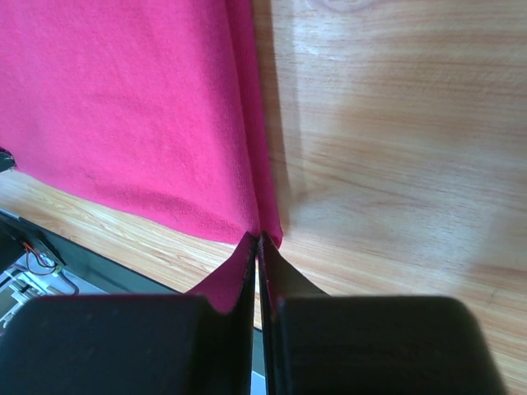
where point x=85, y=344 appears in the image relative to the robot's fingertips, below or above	Below.
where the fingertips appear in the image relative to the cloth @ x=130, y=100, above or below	Below.
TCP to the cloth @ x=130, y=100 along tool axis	1.6 inches.
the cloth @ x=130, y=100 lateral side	Left.
